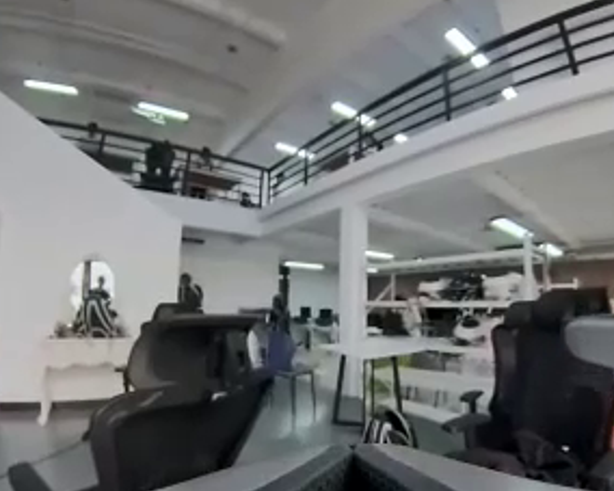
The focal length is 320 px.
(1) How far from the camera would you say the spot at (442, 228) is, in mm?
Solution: 5007 mm
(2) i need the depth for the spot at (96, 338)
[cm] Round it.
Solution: 262 cm
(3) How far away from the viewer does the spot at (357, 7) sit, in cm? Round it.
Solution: 412 cm
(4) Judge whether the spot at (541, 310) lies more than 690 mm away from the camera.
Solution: yes
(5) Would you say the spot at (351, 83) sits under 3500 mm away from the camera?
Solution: no
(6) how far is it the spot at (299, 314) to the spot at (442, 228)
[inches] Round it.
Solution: 125 in
